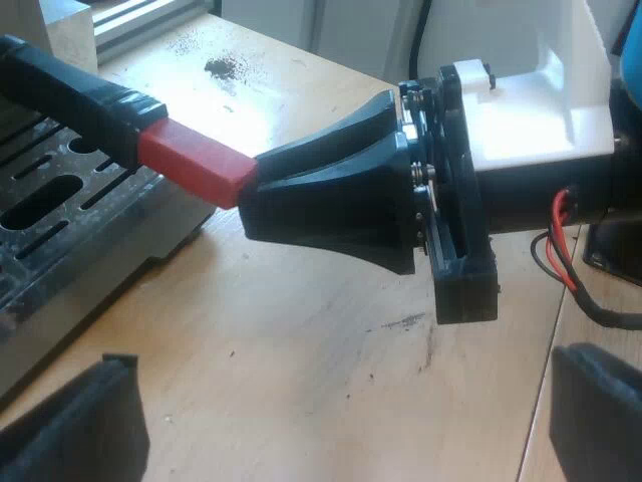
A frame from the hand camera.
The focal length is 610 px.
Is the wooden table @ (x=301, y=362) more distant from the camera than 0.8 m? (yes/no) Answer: no
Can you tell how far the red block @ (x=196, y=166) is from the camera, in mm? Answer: The depth is 247 mm.
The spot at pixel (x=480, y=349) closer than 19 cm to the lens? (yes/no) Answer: no
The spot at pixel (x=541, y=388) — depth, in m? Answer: Somewhere near 0.389 m.
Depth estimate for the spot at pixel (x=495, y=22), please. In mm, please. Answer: Its depth is about 1291 mm.
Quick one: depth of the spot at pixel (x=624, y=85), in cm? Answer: It's about 21.6 cm away.
